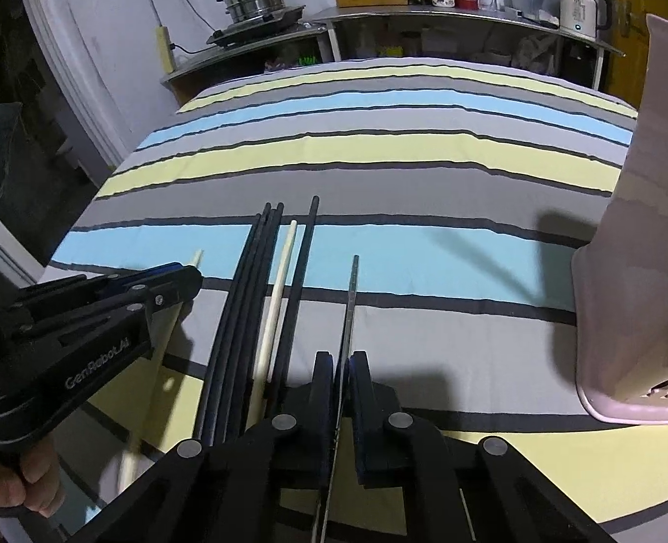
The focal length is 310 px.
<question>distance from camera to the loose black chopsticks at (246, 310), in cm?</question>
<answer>15</answer>
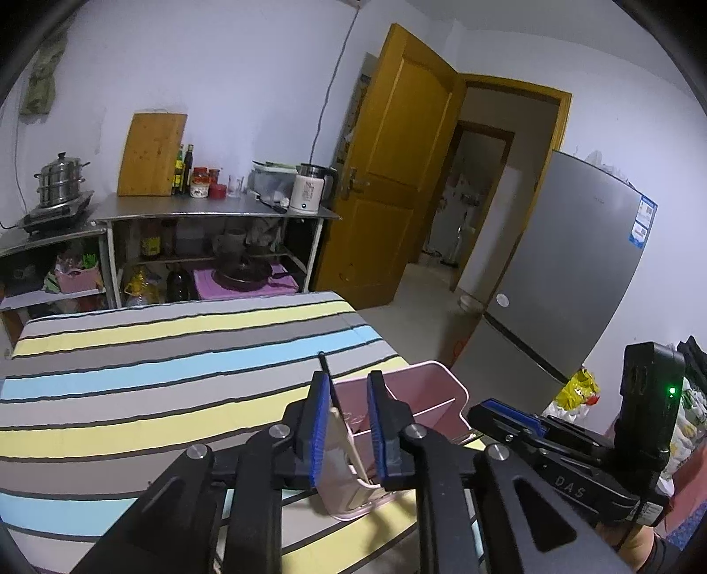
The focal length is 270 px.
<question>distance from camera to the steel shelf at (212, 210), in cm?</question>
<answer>97</answer>
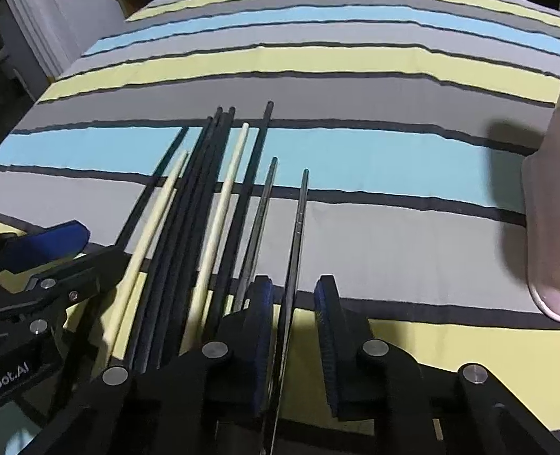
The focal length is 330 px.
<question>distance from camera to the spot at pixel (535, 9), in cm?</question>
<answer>27</answer>
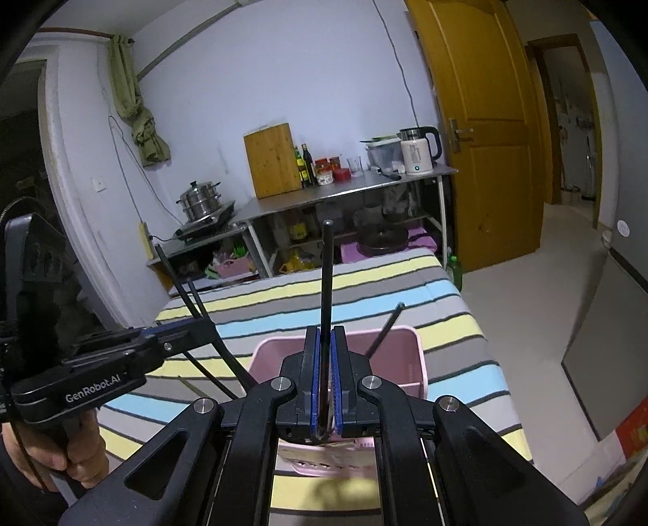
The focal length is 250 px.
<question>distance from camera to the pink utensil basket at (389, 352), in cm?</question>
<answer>21</answer>
